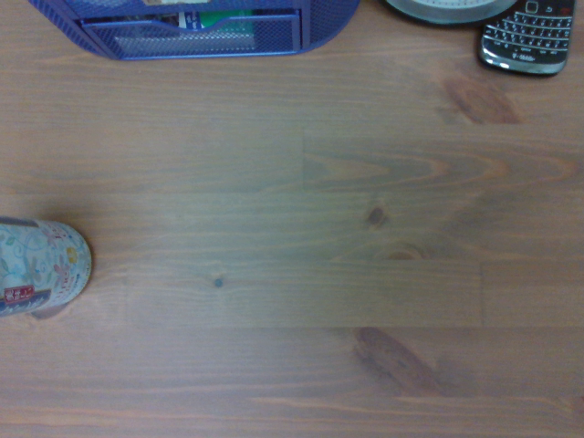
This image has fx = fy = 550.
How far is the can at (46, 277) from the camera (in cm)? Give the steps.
Real size: about 5.2 cm
Endpoints: (46, 221), (46, 309)
Size in the image = 309 - 221 = 88 px
Depth = focal length * real size / size in the image = 550 * 5.2 / 88 = 32.5 cm
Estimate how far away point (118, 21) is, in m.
0.324
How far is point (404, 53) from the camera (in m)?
0.377
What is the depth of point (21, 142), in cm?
37.7
